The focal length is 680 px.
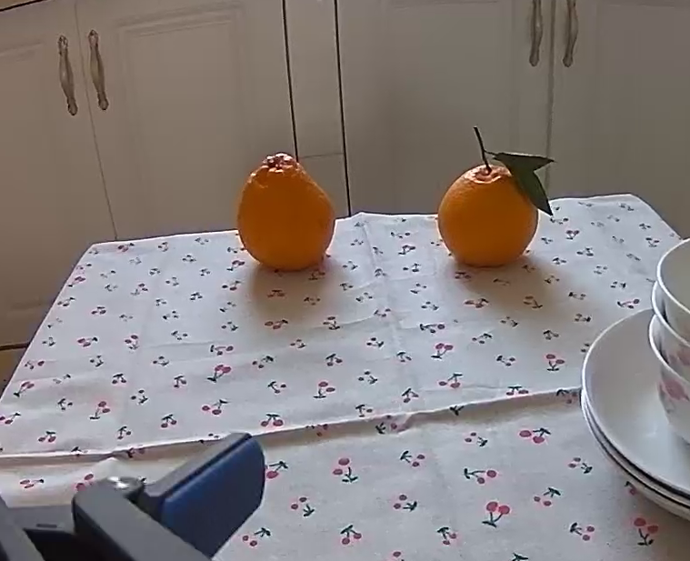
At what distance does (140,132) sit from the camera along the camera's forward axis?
3.864ft

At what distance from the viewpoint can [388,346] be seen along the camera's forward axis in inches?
18.41

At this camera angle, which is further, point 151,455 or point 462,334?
point 462,334

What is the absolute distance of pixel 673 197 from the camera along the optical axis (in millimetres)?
1284

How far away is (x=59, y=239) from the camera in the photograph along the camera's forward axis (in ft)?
4.153

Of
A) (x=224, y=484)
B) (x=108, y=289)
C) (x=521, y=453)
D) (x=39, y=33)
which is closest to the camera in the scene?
(x=224, y=484)

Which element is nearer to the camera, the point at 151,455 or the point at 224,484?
the point at 224,484

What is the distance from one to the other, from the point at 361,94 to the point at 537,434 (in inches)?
35.54

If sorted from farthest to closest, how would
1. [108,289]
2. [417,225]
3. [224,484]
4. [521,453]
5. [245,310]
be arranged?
[417,225] > [108,289] > [245,310] > [521,453] > [224,484]

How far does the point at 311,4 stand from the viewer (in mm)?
1088

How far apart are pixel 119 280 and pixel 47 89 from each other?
2.392ft

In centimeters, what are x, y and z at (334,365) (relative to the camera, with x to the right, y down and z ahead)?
(-0.8, 5.6, 45.4)

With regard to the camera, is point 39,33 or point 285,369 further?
point 39,33

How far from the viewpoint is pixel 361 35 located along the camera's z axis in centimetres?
111.8

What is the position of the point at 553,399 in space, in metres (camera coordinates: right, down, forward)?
(0.126, 0.074, 0.397)

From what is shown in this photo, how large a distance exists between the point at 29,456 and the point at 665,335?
1.245 feet

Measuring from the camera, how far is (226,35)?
1.106 metres

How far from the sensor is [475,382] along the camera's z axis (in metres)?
0.424

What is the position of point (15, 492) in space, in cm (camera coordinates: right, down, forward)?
(-20.5, 12.4, 36.4)

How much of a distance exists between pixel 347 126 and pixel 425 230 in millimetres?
621

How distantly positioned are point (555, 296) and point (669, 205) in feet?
3.137

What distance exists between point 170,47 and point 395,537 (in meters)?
1.006

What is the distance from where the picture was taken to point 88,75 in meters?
1.120
